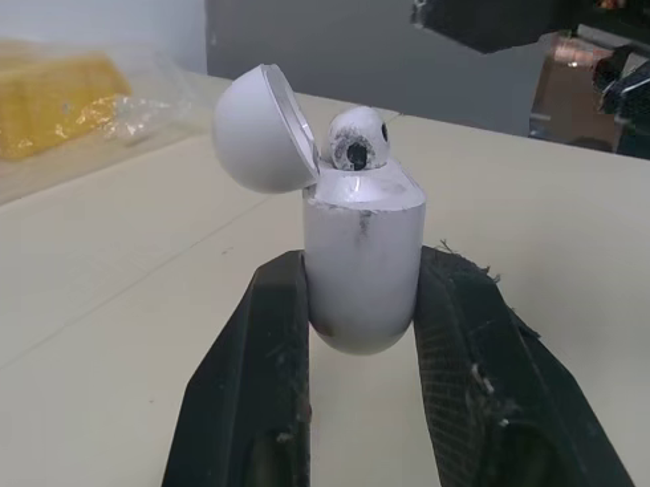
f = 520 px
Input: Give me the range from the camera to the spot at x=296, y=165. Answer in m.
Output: 0.080
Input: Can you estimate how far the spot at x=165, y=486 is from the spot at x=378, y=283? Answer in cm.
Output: 4.0
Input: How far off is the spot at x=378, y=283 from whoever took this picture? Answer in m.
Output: 0.080
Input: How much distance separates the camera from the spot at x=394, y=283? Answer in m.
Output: 0.080
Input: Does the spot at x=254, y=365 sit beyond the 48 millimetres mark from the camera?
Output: Yes
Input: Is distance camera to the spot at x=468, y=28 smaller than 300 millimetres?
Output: Yes
